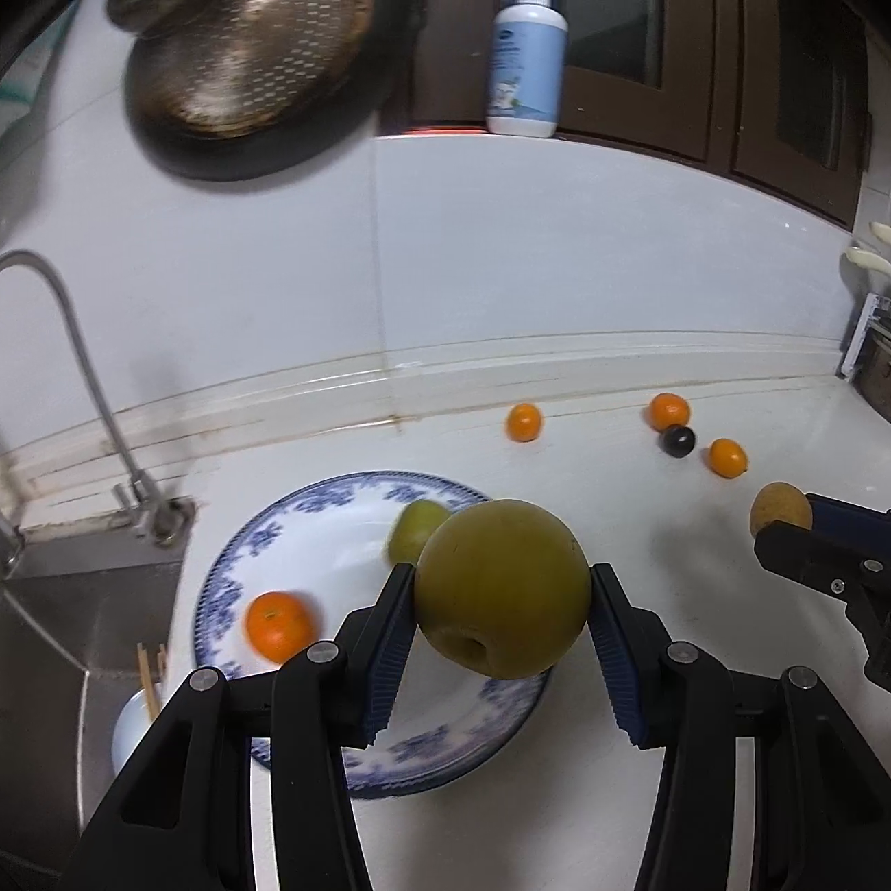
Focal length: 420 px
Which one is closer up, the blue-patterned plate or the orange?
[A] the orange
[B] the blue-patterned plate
[A] the orange
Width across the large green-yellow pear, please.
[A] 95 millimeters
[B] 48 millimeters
[B] 48 millimeters
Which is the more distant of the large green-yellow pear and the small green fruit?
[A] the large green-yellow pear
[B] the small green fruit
[B] the small green fruit
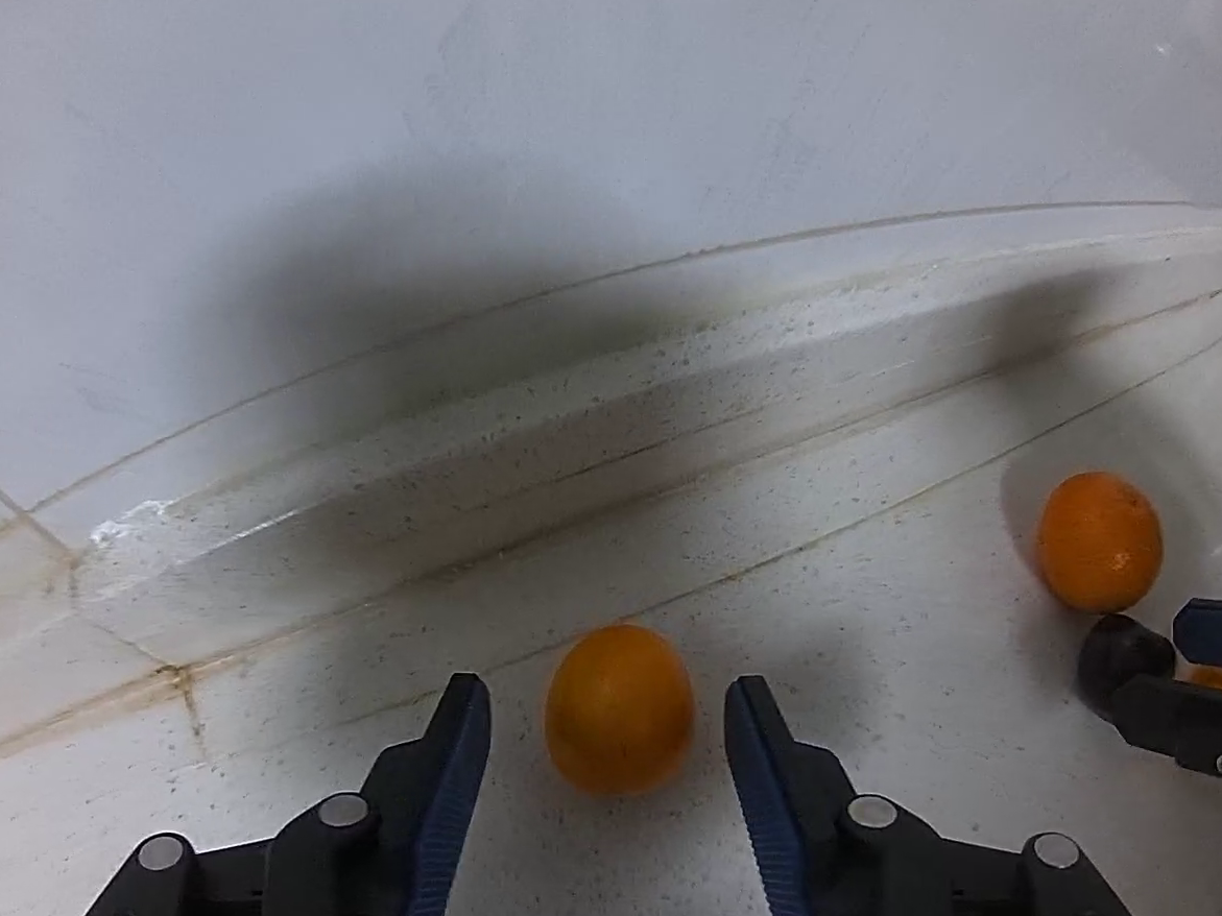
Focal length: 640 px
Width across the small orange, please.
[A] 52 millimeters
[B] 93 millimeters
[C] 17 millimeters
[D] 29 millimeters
[D] 29 millimeters
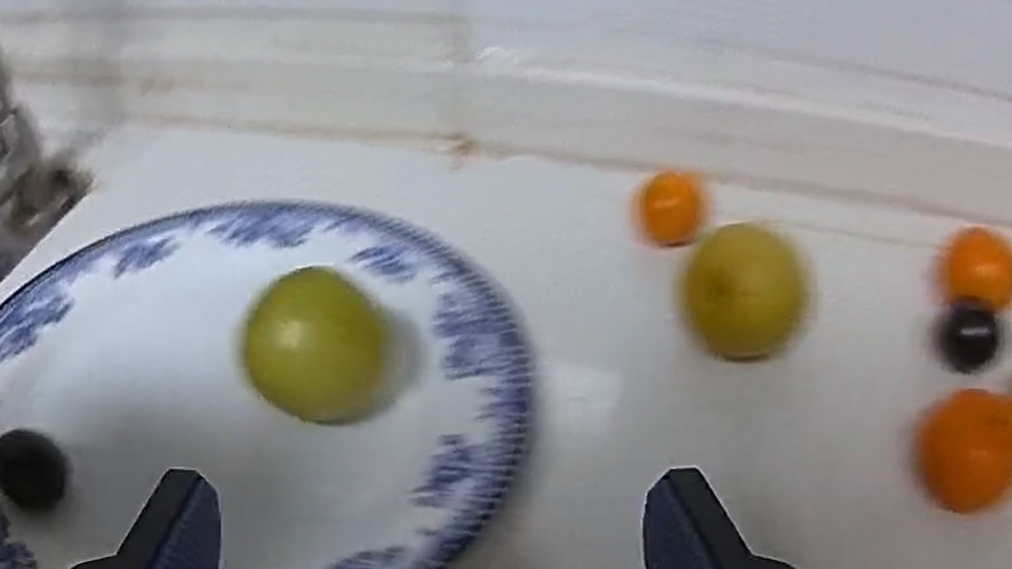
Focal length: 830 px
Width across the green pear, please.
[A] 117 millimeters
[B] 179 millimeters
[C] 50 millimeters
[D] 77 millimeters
[C] 50 millimeters
